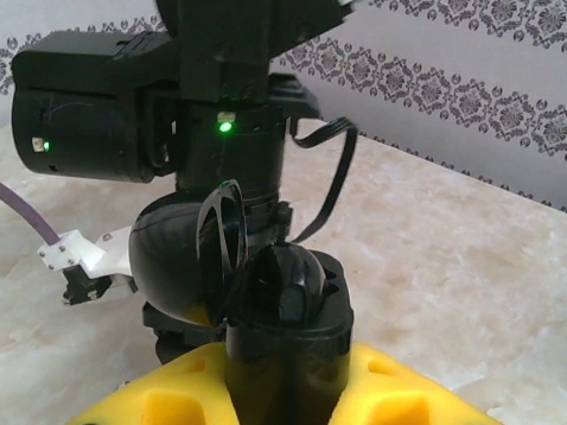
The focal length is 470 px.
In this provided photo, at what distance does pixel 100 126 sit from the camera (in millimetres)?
211

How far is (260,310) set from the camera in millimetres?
73

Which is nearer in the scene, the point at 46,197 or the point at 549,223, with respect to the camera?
the point at 46,197

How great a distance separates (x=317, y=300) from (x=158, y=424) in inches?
1.21

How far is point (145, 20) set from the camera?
74.7cm

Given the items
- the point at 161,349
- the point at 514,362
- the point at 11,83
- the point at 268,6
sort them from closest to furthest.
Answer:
the point at 268,6 → the point at 161,349 → the point at 514,362 → the point at 11,83

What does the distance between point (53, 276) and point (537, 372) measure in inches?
16.19

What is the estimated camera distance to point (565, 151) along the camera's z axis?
630 millimetres

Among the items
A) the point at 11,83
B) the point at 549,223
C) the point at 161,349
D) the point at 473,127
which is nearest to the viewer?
the point at 161,349

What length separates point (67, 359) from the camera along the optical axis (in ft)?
1.101

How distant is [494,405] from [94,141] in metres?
0.328

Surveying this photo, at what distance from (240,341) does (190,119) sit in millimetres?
162

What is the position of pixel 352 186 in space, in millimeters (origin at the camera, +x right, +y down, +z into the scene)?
(86, -32, 584)

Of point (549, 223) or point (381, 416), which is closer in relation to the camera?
point (381, 416)

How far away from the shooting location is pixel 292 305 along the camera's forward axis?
70 millimetres

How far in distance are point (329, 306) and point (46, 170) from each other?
196 millimetres

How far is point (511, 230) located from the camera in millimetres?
542

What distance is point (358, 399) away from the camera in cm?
6.8

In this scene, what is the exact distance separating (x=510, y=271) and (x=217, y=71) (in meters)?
0.413

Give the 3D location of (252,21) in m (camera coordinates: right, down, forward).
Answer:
(-0.011, -0.069, 0.167)

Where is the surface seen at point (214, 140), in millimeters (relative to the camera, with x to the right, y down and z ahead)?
(-32, -33, 214)

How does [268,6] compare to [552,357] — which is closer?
[268,6]

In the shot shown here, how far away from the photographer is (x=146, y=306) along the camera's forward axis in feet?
0.800
